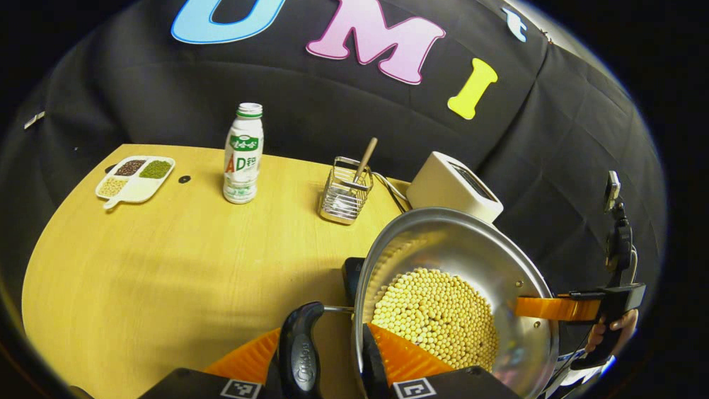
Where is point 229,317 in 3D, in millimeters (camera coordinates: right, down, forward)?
(-151, 163, 210)

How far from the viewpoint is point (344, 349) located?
9.10 inches

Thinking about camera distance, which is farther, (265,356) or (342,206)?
(342,206)

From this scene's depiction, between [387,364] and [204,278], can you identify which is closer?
[387,364]

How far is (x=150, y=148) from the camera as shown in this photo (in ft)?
1.356

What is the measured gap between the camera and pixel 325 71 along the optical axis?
0.518 metres

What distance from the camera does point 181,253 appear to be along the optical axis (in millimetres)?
252

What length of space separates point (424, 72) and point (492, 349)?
777mm

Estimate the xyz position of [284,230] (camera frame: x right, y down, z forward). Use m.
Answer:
(-0.119, 0.059, 0.372)

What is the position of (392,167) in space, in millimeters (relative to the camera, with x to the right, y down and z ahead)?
(138, -133, 805)

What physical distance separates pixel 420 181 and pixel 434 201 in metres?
0.089

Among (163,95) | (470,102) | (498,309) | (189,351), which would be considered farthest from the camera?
(470,102)

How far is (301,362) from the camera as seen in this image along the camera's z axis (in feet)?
0.250

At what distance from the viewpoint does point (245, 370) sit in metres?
0.064

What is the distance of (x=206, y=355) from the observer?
155 millimetres

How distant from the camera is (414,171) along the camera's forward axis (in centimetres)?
84.5

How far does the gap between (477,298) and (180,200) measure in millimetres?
524

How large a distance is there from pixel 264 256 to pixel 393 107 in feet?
1.975

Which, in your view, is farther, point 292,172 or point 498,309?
point 292,172

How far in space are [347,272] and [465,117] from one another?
791 millimetres

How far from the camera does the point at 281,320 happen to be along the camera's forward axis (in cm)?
23.6

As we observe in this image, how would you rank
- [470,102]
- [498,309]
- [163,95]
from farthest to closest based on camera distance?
[470,102], [163,95], [498,309]

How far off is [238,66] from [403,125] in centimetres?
53.3
